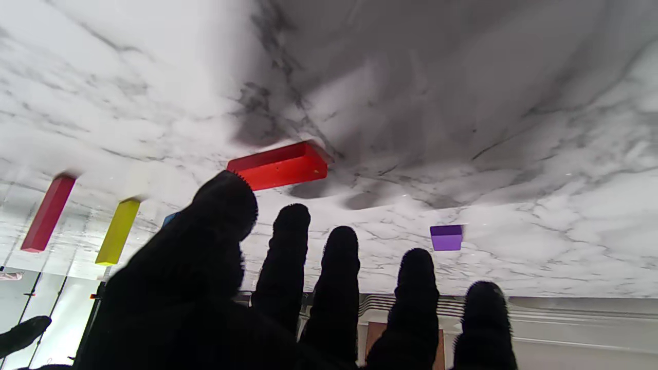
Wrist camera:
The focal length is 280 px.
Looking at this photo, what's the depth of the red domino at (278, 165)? The red domino at (278, 165) sits 119mm from the camera.
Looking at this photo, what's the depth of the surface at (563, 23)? The surface at (563, 23) sits 64mm from the camera.
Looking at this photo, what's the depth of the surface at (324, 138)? The surface at (324, 138) sits 110mm from the camera.
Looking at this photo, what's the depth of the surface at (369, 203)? The surface at (369, 203) sits 165mm from the camera.
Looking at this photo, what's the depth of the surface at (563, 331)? The surface at (563, 331) sits 448mm from the camera.
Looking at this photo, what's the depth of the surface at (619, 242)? The surface at (619, 242) sits 196mm from the camera.
